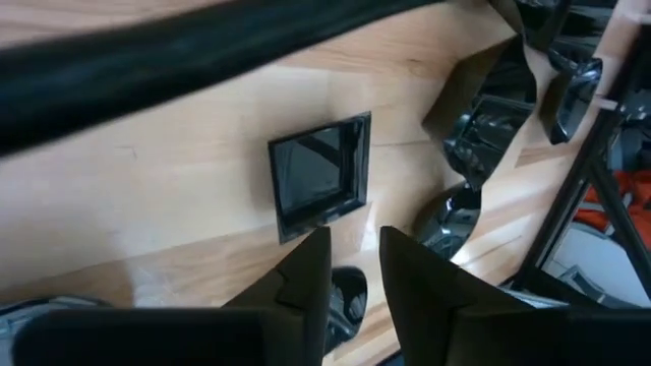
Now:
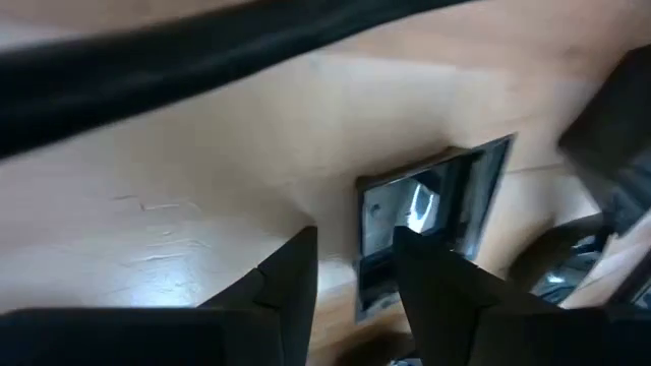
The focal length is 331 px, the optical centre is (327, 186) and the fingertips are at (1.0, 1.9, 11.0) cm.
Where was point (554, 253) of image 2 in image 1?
[441, 211]
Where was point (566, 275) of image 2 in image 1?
[451, 227]
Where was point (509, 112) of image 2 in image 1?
[377, 100]
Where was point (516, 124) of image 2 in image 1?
[384, 109]
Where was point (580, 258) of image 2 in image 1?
[459, 215]
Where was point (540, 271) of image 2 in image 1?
[434, 226]
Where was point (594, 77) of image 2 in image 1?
[437, 77]
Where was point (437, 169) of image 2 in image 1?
[328, 137]
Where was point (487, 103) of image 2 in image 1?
[359, 94]
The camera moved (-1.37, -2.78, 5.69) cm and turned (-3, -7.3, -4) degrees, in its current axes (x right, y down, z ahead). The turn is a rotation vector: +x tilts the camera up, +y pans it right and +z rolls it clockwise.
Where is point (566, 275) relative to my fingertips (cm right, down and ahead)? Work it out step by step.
Same point in image 1: (451, 227)
Lens distortion: small
Without the rotation = (451, 227) rotated by (3, 7.3, 4) degrees = (498, 222)
Parallax in x = 498 - 566 = -68 px
Pixels from centre = 498 - 327 = 171 px
Depth = (focal length * move right - pixels from centre * move ahead) / parallax = (331 * (-1.37) - 171 * 5.69) / (-68) = (-453.47 - 972.99) / (-68) = -1426.46 / (-68) = 21.0 cm
Right of the camera ≈ 15.4 cm
Down from the camera ≈ 5.7 cm
Offset = (right, down, depth) - fingertips = (15.4, 5.7, 21.0) - (1.0, 1.9, 11.0) = (14.4, 3.8, 10.0) cm
Would closing now pinch that exact spot? no
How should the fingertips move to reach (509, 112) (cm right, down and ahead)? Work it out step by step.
Same point in image 1: (377, 100)
Lens distortion: small
Without the rotation = (377, 100) rotated by (3, 7.3, 4) degrees = (429, 84)
Parallax in x = 429 - 509 = -80 px
Pixels from centre = 429 - 327 = 102 px
Depth = (focal length * move right - pixels from centre * move ahead) / parallax = (331 * (-1.37) - 102 * 5.69) / (-80) = (-453.47 - 580.38) / (-80) = -1033.85 / (-80) = 12.9 cm
Right of the camera = (x - centre x) * depth / focal length = (509 - 327) * 12.9 / 331 = 7.1 cm
Down from the camera = (y - centre y) * depth / focal length = (112 - 186) * 12.9 / 331 = -2.9 cm
Offset = (right, down, depth) - fingertips = (7.1, -2.9, 12.9) - (1.0, 1.9, 11.0) = (6.1, -4.8, 1.9) cm
Would closing now pinch that exact spot? no
